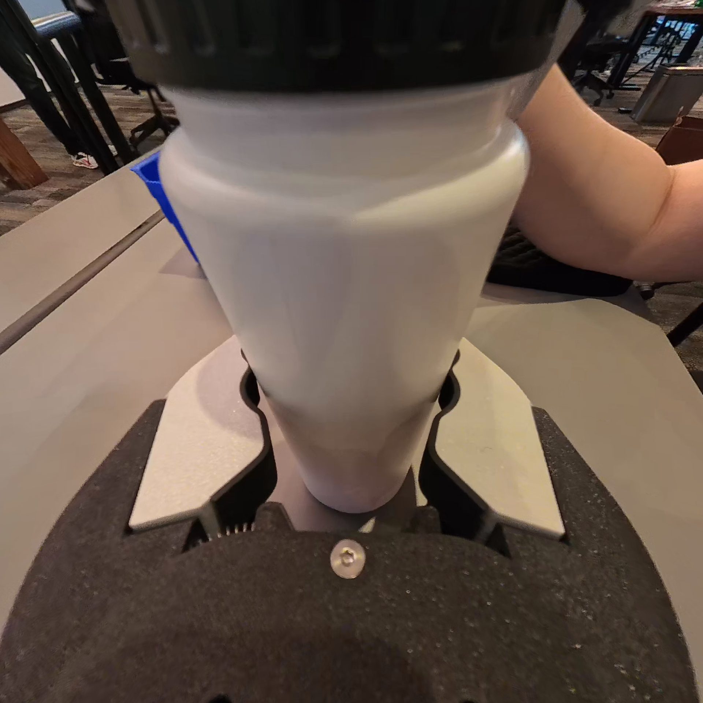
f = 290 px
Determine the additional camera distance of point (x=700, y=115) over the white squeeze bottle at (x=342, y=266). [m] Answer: about 2.690 metres
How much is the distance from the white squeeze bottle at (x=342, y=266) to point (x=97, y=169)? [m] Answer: about 3.333 metres
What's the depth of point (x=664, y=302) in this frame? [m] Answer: about 1.319 metres
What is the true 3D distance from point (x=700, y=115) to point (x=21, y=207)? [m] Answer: about 5.605 metres
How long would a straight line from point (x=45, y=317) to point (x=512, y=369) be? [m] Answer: about 0.436 metres
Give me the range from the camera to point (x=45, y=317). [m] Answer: about 0.286 metres
